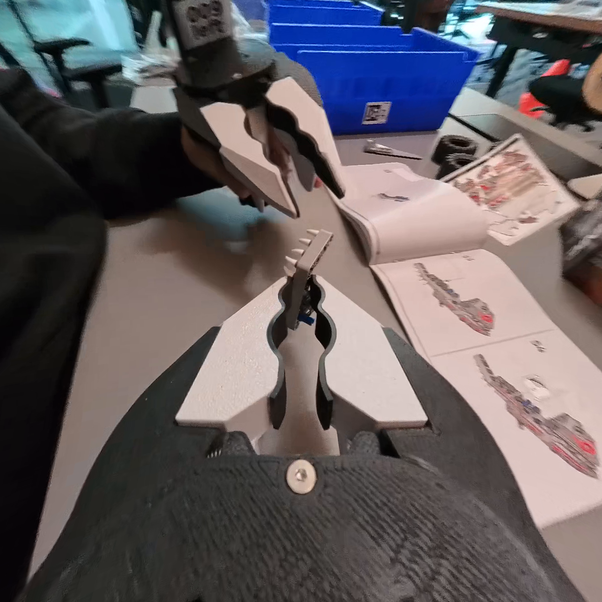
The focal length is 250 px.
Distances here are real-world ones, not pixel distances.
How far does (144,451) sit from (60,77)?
175.8cm

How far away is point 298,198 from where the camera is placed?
30.8 cm

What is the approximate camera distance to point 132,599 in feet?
0.120

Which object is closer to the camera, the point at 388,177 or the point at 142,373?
the point at 142,373

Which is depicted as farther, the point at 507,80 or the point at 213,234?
the point at 507,80

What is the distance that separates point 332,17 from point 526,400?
2.928ft

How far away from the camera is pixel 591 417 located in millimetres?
166

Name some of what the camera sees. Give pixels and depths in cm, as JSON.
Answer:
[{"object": "manual", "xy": [472, 325], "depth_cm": 20.5}, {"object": "counter", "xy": [163, 293], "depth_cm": 21.5}]

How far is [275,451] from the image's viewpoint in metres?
0.149

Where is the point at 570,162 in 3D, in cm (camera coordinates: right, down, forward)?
(42.2, -21.6, 39.5)

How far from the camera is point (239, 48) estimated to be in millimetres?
186

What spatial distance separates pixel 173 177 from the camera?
25.5 cm

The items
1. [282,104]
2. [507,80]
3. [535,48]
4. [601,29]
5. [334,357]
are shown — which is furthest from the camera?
[507,80]

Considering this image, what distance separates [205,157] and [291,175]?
0.147 meters

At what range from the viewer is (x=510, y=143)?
30.7 centimetres

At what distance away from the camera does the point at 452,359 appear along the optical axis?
18.7cm

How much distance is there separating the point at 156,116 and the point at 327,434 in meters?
0.307

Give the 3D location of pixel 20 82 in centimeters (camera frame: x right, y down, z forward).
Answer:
(-26.9, -20.9, 24.3)
